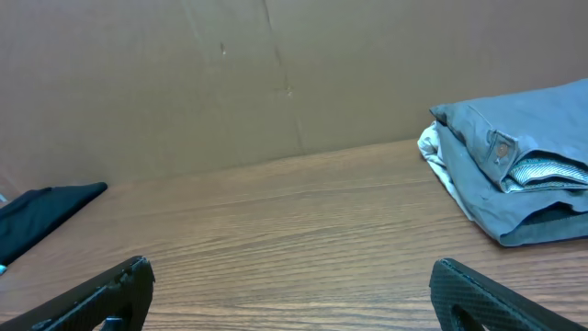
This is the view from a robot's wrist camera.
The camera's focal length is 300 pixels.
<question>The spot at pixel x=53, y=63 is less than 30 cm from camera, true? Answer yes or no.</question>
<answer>No.</answer>
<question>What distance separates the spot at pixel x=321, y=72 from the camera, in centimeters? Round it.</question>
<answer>About 57 cm from the camera.</answer>
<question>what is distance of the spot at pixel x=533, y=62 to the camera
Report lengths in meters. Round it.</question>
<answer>It's 0.51 m away.</answer>
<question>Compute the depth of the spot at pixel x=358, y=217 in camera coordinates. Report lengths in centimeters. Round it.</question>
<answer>It's about 42 cm away.</answer>
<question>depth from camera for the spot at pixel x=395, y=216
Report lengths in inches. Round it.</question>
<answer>The depth is 16 in.</answer>
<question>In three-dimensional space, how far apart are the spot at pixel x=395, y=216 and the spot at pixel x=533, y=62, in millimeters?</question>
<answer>Roughly 394 mm in a straight line.</answer>
